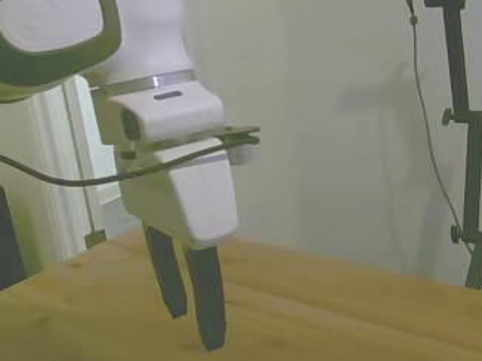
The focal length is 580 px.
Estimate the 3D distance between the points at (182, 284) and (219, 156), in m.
0.19
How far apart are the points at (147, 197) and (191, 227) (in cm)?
10.1
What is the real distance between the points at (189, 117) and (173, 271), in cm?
19.4
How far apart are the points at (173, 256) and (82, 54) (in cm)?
22.4
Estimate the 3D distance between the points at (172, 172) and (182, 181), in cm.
0.9
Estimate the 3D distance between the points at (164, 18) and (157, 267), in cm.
23.2
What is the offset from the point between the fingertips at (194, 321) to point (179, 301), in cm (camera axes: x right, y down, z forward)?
-1.7, -0.9, 3.6
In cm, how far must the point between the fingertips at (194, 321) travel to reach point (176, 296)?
4.2
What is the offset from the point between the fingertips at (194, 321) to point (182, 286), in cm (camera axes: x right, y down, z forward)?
-1.4, -2.3, 3.6
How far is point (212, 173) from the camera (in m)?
0.41
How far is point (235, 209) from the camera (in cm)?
41.6
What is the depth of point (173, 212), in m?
0.43
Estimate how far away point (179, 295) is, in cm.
55.1
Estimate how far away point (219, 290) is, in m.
0.46
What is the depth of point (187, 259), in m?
0.46
